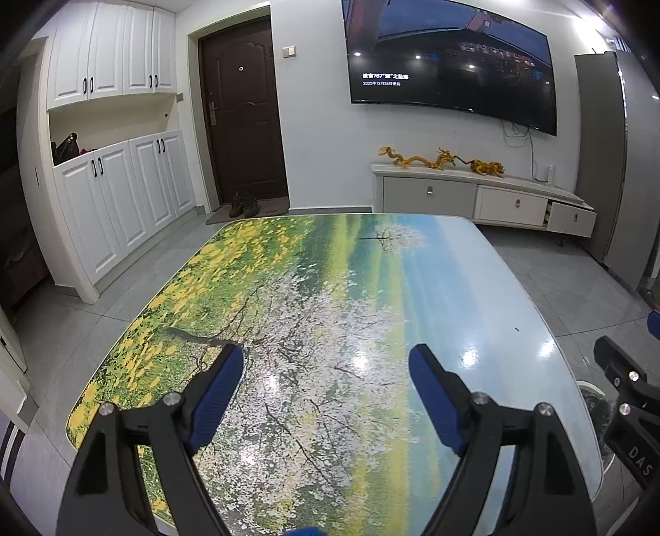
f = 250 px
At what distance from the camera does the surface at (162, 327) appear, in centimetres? approx. 28.8 cm
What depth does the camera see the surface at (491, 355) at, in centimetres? approx. 21.3 cm
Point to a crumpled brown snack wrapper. not in the image
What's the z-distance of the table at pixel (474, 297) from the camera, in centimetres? approx. 29.1 cm
